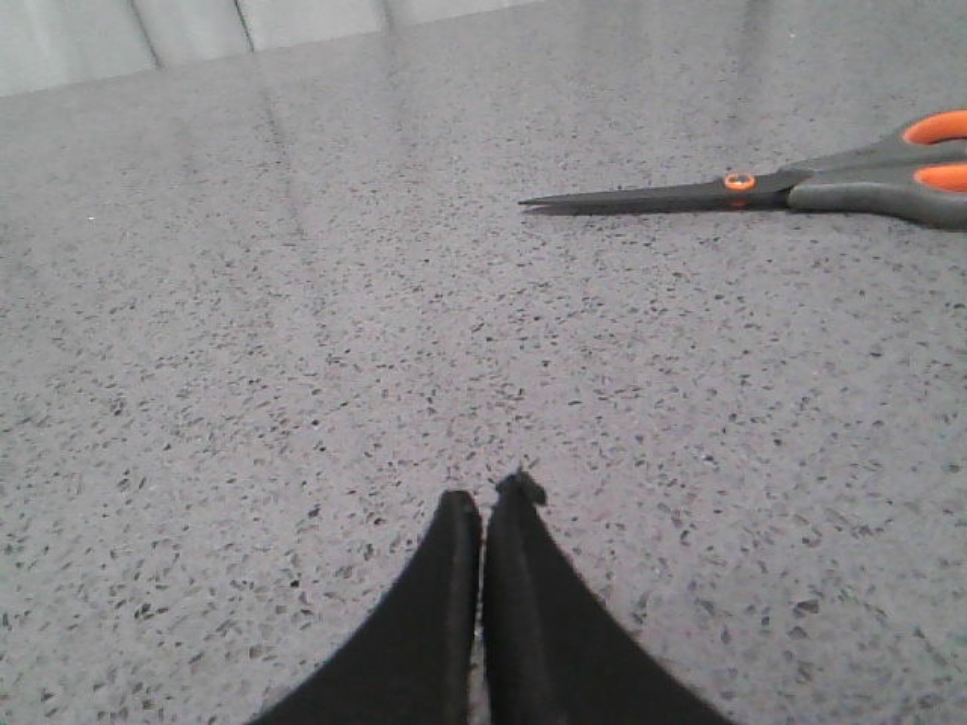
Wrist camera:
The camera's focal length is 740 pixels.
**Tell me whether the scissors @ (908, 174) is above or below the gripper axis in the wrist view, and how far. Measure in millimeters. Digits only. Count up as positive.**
33

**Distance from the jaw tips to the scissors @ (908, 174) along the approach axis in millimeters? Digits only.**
154

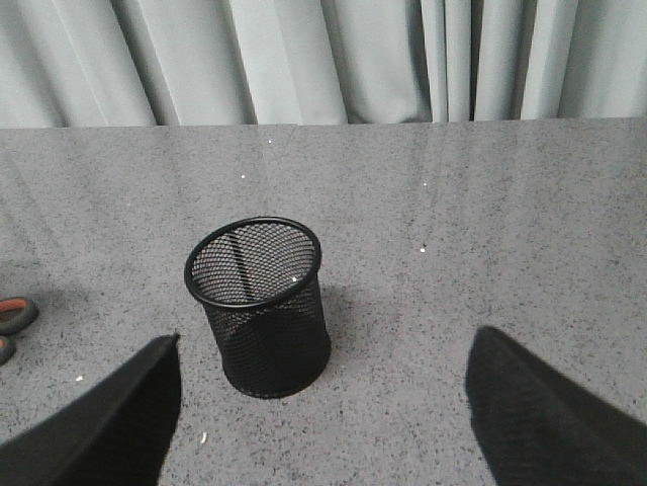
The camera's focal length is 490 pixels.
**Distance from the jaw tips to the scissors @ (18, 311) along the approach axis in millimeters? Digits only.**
291

